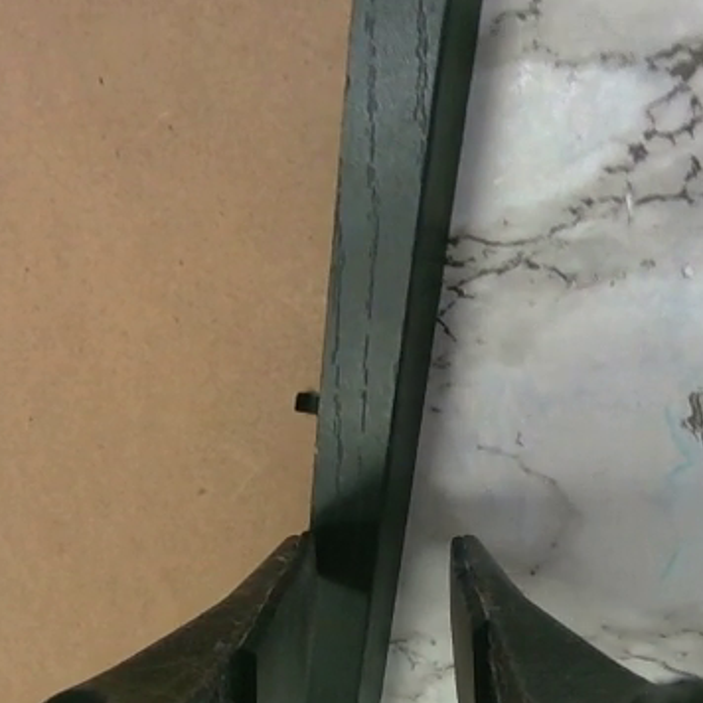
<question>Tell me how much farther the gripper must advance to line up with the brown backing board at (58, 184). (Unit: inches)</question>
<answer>2.2 inches along the approach axis.</answer>
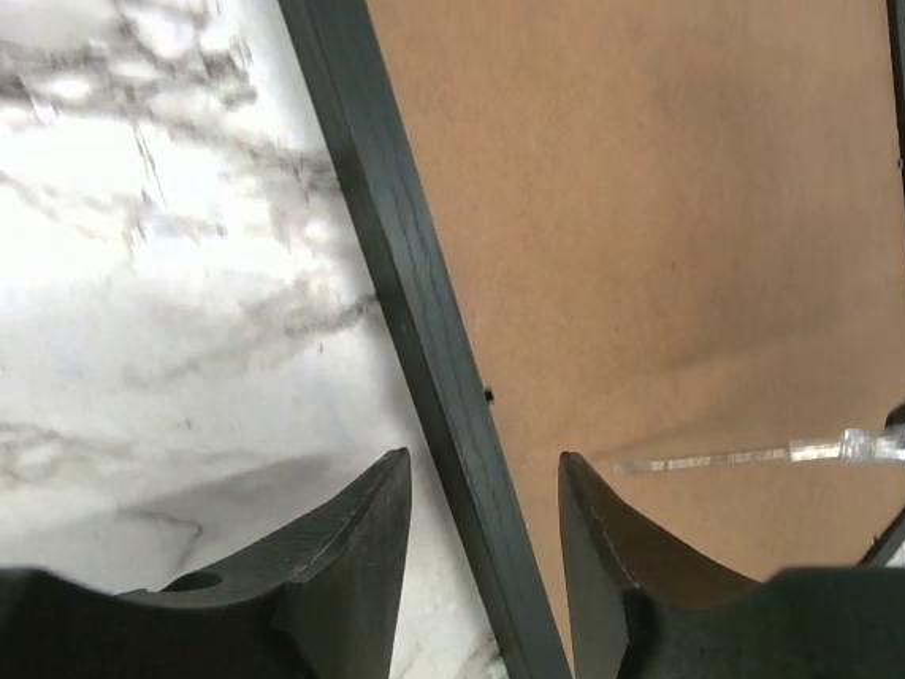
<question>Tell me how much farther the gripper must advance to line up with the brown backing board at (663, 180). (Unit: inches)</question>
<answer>4.7 inches along the approach axis.</answer>
